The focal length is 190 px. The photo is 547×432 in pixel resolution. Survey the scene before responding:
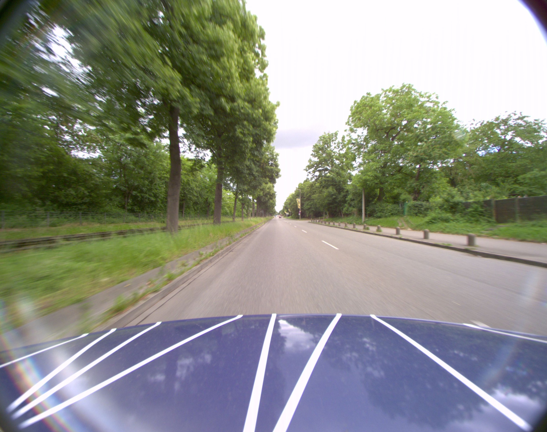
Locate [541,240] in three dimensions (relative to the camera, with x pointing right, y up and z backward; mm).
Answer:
(12008, -998, -8634)

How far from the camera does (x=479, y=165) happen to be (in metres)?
32.5

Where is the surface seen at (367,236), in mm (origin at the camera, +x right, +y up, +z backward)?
(7328, -1439, -15194)

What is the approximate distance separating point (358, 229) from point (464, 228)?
8493mm

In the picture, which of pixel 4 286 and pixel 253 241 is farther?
pixel 253 241

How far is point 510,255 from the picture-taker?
7.20 meters

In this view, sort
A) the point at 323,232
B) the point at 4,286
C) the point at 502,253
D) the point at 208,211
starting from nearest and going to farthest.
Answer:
the point at 4,286, the point at 502,253, the point at 323,232, the point at 208,211

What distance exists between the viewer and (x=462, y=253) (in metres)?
8.02

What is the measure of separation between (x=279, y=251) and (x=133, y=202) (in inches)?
1018

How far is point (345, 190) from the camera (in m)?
37.2

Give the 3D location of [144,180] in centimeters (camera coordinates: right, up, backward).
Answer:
(-1741, 500, -2569)

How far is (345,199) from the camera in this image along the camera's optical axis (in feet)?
122

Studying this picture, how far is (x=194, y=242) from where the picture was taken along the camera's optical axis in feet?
24.7

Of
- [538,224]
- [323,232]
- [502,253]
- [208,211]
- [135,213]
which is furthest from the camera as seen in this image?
[208,211]

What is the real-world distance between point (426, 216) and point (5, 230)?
3215cm

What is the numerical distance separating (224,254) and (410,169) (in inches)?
881

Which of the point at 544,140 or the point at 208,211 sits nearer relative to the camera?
the point at 544,140

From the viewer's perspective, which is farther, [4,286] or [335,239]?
[335,239]

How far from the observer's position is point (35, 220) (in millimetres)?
15264

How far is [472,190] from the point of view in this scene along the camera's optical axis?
30789 mm

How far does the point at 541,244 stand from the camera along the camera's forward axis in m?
8.49

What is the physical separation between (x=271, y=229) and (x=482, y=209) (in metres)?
18.5

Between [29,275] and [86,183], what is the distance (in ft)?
75.5
